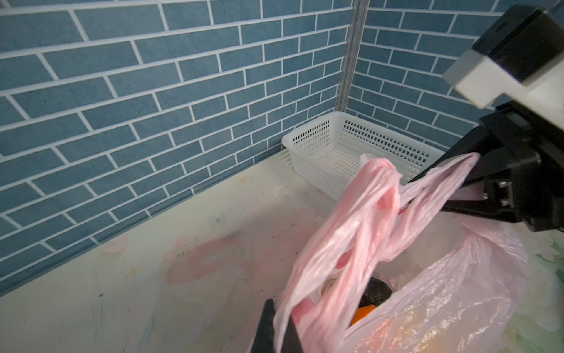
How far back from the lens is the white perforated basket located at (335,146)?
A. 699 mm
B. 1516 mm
A. 699 mm
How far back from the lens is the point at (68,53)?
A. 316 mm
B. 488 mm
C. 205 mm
A. 316 mm
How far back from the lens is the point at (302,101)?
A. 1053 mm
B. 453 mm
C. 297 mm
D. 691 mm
D. 691 mm
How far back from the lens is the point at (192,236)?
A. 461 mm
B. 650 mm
A. 461 mm
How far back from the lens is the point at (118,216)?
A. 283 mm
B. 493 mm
B. 493 mm
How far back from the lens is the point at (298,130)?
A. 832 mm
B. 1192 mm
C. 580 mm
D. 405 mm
C. 580 mm
